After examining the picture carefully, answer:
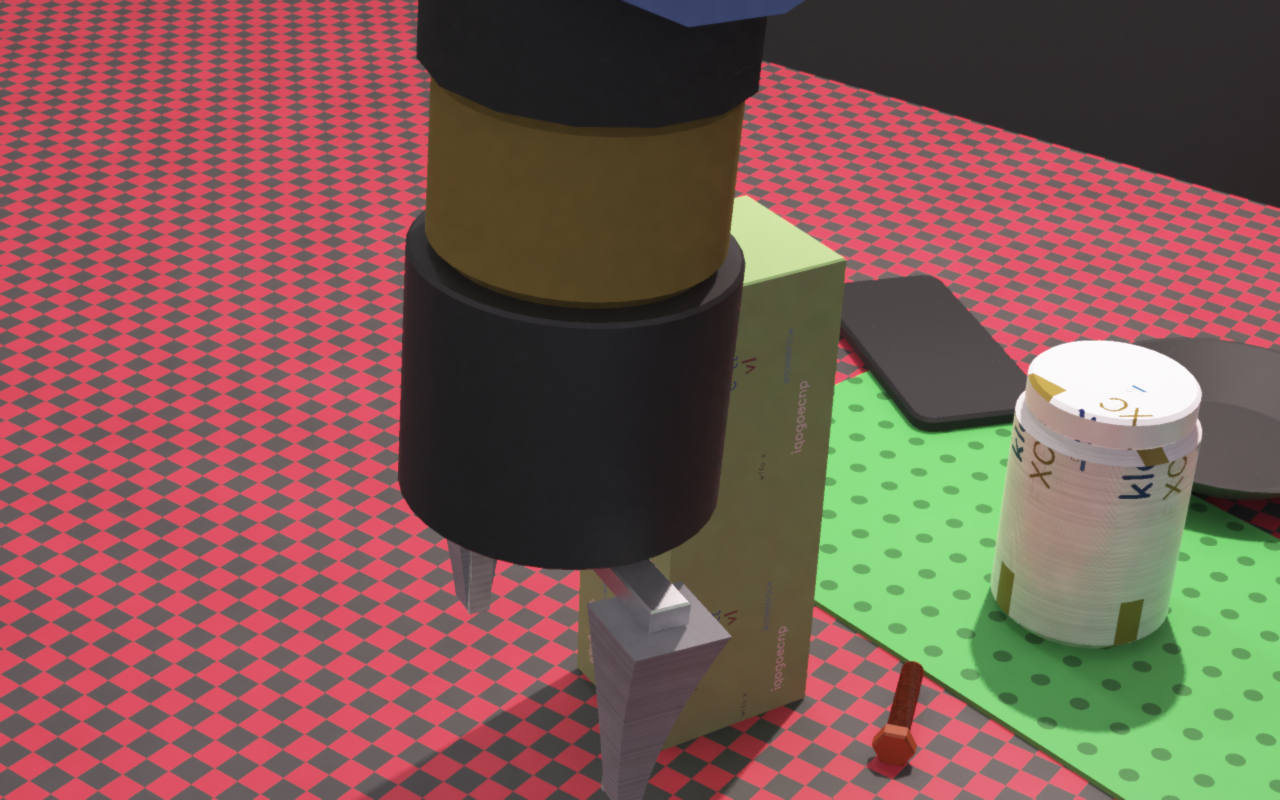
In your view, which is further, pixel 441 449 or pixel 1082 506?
pixel 1082 506

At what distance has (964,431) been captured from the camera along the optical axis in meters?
1.11

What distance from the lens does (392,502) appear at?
1.04m

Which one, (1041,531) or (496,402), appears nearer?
(496,402)

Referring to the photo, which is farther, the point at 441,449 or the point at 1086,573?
the point at 1086,573

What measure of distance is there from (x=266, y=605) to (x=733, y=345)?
54.3cm

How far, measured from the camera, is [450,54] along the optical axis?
415 millimetres

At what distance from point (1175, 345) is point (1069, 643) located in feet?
0.89

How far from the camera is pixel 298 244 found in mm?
1282

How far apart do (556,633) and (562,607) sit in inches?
0.79

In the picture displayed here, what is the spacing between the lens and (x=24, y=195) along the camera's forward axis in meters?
1.33

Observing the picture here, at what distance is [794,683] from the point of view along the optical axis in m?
0.91

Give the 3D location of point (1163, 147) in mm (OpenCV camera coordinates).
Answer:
(843, -406, 3473)

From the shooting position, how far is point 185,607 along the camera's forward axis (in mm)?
956

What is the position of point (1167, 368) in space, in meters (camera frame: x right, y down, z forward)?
(0.228, -0.014, 0.933)

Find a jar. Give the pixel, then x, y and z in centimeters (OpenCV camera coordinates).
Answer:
(1096, 493), at (19.2, 3.9, 90.6)

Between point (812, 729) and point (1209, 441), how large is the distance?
0.33 m

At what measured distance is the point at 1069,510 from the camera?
3.000 ft
